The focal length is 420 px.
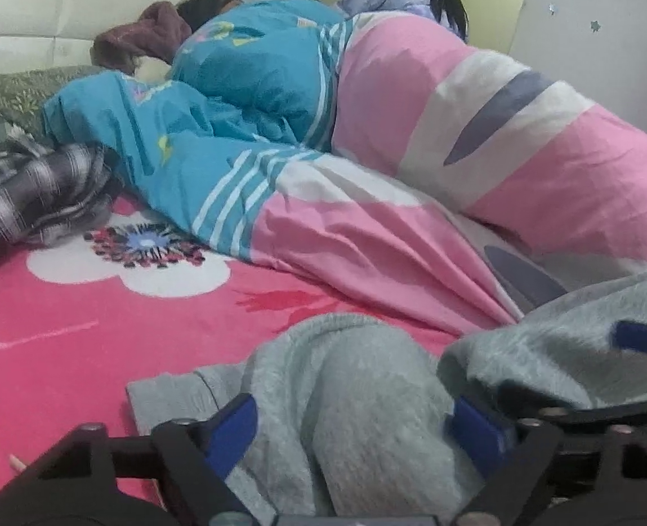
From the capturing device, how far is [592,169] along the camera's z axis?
0.327 metres

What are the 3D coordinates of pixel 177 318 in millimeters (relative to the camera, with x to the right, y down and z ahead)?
(-119, 43, 323)

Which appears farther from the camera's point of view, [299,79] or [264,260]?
[299,79]

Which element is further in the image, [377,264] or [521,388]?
[377,264]

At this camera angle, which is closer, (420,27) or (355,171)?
(355,171)

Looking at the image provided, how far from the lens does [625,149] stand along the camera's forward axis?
325 mm

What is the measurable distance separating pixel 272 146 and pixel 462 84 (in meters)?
0.261

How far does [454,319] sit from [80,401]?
33.5cm

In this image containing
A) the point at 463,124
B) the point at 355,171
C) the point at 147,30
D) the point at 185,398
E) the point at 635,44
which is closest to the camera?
the point at 185,398

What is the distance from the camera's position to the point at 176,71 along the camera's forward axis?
743 mm

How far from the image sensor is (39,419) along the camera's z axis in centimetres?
18.3

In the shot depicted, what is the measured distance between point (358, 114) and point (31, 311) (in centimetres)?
45.3

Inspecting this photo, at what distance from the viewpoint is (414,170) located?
1.517 ft

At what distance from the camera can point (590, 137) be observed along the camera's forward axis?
1.080ft

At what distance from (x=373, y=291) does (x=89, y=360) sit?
0.882 feet

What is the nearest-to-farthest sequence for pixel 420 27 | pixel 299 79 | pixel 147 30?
pixel 420 27, pixel 299 79, pixel 147 30

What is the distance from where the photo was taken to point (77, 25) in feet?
2.479

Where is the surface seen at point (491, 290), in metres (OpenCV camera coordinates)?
(0.163, 0.025, 0.386)

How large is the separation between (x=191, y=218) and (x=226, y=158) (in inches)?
4.17

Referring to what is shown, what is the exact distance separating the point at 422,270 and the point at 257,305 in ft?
0.540

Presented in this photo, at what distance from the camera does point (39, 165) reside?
33.1cm

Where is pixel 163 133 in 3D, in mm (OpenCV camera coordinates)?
(-229, -187, 548)

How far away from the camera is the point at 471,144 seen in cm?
39.7
